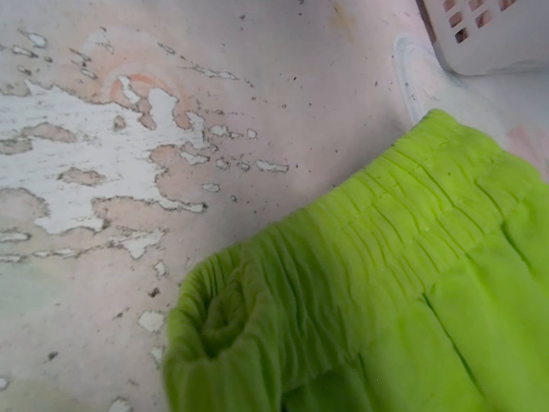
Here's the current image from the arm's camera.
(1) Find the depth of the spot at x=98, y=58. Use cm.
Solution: roughly 11.1cm
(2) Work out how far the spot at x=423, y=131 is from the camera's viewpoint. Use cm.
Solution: roughly 17.2cm
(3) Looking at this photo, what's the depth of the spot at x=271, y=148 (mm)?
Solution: roughly 146mm
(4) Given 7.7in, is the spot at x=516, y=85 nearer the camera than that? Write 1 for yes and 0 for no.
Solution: 0
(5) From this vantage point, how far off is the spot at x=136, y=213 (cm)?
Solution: roughly 10.8cm
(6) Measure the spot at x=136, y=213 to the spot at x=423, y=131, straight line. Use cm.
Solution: roughly 14.1cm
